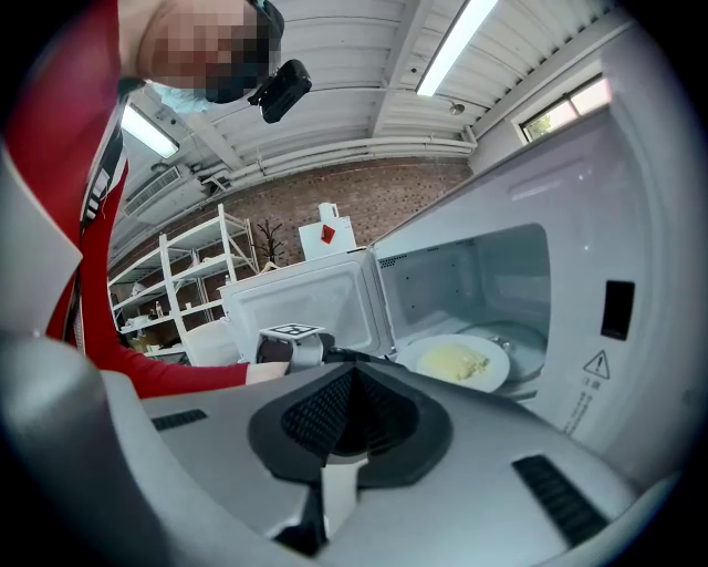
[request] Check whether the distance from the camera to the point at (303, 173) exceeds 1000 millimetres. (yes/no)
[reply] yes
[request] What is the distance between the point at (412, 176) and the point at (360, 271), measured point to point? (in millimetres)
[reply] 2354
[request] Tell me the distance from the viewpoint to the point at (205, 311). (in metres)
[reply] 1.780
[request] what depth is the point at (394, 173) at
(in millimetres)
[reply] 2019
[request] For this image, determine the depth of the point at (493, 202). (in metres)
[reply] 0.063
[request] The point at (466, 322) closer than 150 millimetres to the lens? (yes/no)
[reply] no
